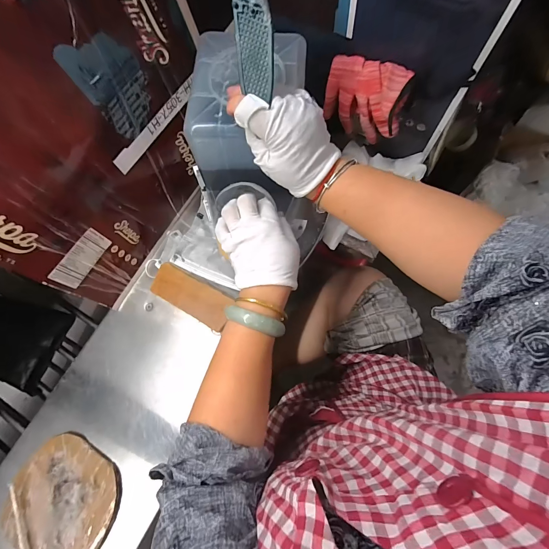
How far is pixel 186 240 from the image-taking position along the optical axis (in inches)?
17.10

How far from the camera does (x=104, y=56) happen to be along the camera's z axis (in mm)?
307

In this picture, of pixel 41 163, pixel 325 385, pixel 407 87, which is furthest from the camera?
pixel 325 385

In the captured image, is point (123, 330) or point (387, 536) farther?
point (123, 330)

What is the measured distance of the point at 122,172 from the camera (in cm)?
38.3

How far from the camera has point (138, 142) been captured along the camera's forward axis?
0.382 meters

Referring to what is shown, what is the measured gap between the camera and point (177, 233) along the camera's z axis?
471 millimetres

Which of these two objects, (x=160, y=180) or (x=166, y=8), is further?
(x=160, y=180)

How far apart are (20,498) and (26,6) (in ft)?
1.876

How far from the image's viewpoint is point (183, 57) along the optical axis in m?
0.382

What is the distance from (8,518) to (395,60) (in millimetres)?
772

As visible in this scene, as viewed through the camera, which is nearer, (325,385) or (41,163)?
(41,163)

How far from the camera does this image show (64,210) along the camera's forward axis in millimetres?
340

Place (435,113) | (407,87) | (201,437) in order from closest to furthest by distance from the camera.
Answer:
(201,437)
(407,87)
(435,113)

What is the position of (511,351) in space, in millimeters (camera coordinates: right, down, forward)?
(163, 53, 203)

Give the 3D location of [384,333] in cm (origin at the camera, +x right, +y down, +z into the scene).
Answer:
(18.4, 9.9, 49.3)

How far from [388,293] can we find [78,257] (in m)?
0.486

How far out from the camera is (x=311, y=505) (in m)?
0.209

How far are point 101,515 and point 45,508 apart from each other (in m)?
0.081

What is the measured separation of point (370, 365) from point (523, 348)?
0.314 meters

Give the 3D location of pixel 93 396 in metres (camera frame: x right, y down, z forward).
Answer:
(-0.277, 0.187, 0.449)

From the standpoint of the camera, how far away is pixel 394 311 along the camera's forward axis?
20.23 inches
